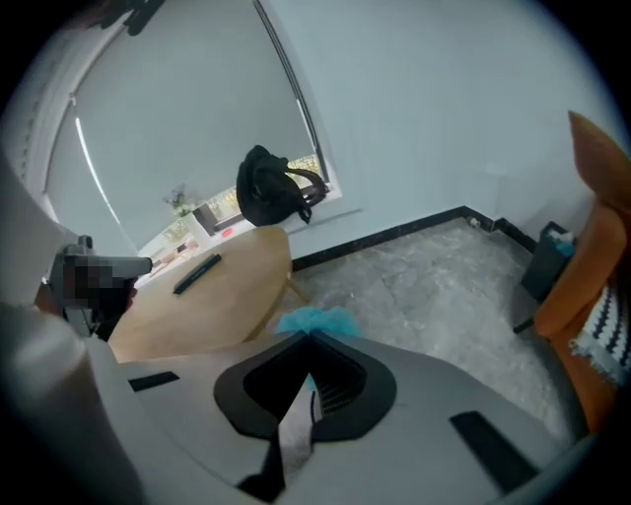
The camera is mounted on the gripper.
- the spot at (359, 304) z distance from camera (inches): 26
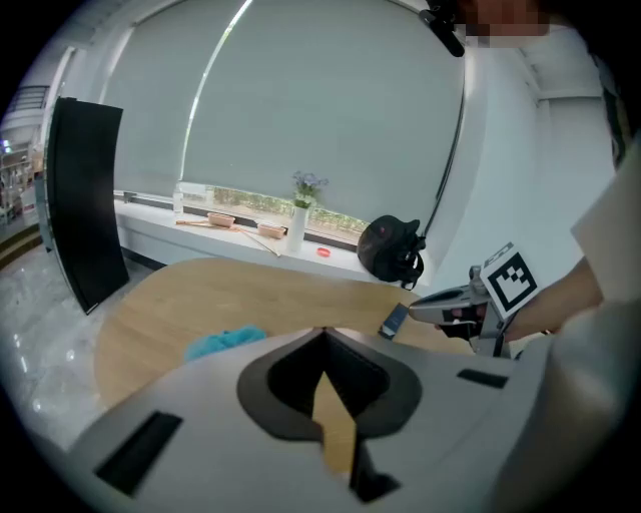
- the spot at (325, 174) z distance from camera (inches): 32
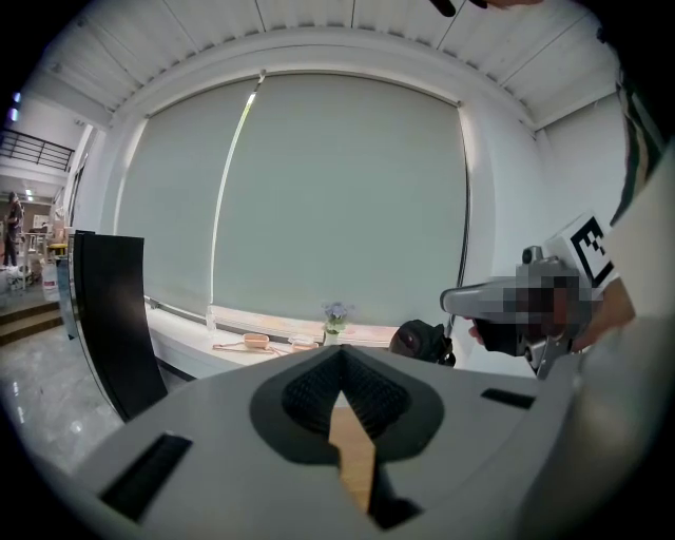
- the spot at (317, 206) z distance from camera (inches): 35
